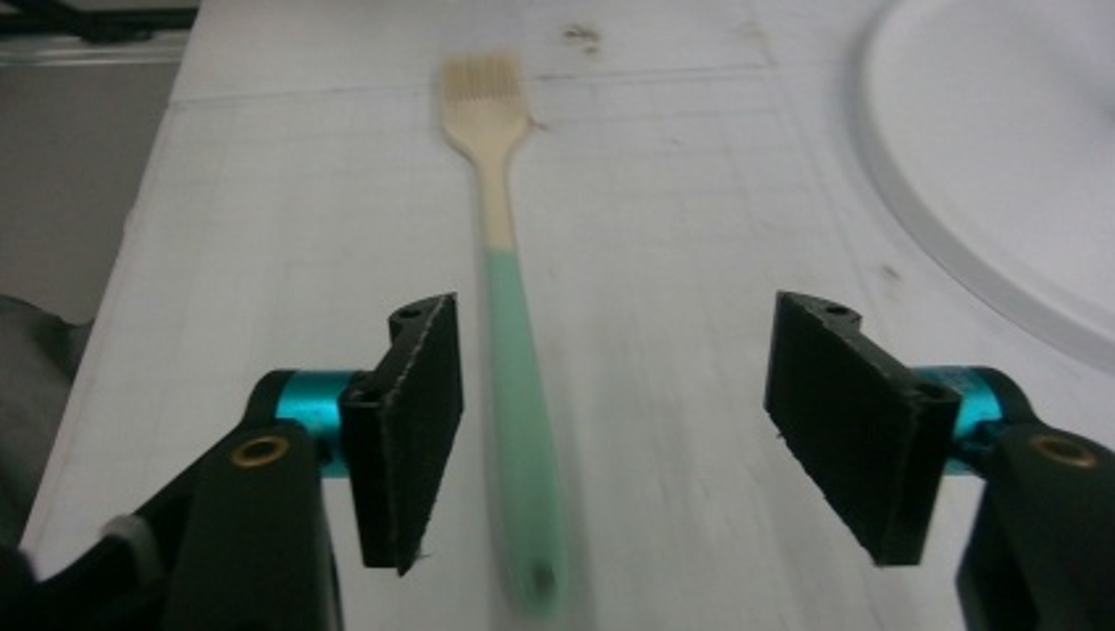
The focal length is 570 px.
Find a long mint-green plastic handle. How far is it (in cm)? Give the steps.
Pixel: (532, 511)
Edges: (494, 434), (547, 430)
Span in the image = √((547 − 494)² + (434 − 430)²) = 53 px
True span ≈ 1.5 cm
Distance from the camera = focal length × true span / span in the image = 570 × 1.5 / 53 = 16.1 cm
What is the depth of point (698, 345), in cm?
17.5
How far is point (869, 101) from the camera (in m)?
0.216
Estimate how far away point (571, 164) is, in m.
0.210
